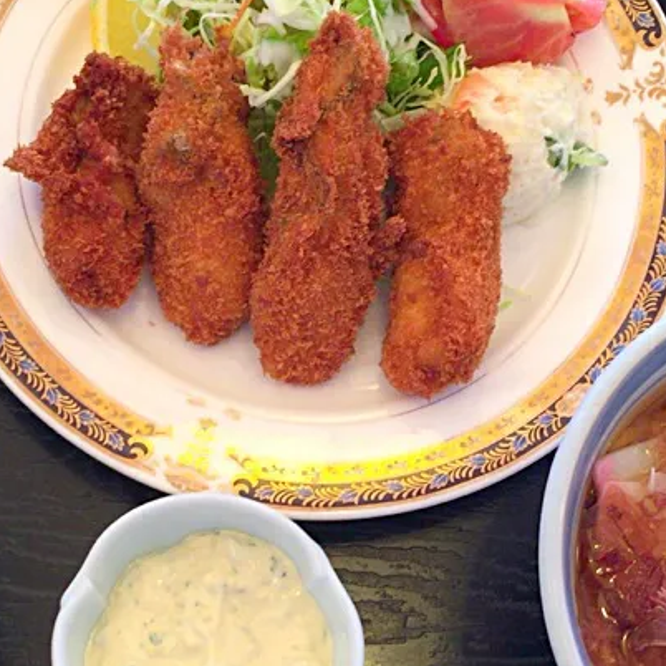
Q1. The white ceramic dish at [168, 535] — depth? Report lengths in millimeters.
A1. 433 millimeters

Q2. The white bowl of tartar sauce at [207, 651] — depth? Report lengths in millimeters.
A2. 423 millimeters

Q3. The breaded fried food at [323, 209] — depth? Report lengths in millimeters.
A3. 479 millimeters

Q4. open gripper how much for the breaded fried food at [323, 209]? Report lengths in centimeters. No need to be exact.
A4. 3 centimeters

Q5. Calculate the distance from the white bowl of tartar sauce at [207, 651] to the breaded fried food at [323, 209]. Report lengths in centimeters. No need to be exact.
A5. 15 centimeters

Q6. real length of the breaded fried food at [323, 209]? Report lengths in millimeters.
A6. 118 millimeters

